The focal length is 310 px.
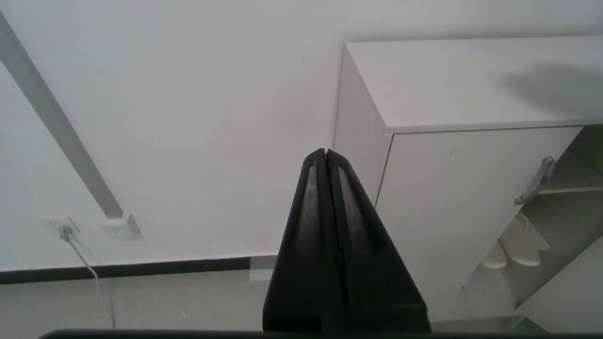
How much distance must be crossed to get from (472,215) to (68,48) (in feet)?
2.294

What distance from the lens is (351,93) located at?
0.491 metres

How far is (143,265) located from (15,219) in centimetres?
33.8

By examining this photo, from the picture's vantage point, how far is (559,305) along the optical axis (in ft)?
2.318

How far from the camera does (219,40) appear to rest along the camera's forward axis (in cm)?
52.3

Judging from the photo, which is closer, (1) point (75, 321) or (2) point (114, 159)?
(2) point (114, 159)

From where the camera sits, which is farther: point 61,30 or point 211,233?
point 211,233

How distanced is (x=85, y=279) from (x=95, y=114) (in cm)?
66.7

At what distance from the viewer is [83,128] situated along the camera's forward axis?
0.616m

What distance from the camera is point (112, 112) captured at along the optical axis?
59.6 cm

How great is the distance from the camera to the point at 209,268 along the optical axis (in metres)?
0.996

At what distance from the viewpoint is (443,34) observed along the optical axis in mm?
547

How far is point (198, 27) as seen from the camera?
50.6cm

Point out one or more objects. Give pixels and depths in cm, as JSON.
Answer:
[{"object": "handle", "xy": [535, 179], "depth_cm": 41.8}]

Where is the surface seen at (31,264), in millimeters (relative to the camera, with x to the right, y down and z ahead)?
(-803, 276, 927)

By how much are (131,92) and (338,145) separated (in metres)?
0.404

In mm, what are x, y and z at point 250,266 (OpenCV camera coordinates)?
(-160, 308, 1009)

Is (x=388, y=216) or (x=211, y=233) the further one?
(x=211, y=233)
